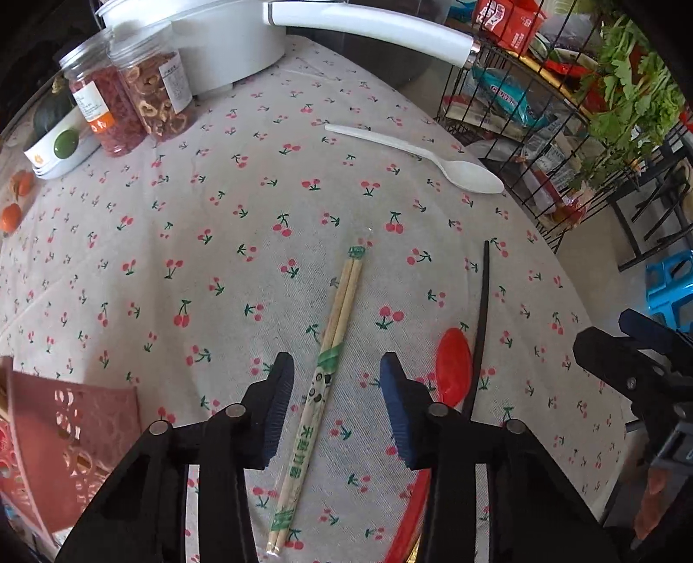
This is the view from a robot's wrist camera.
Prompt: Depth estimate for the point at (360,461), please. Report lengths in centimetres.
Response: About 12.5 cm.

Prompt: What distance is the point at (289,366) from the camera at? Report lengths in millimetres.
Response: About 111 mm.

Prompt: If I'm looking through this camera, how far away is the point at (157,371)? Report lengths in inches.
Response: About 5.2 in.

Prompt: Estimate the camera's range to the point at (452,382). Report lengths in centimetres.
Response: About 13.8 cm.

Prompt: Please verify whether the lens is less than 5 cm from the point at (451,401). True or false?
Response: False.

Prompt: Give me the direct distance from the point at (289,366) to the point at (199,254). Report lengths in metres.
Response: About 0.105 m.

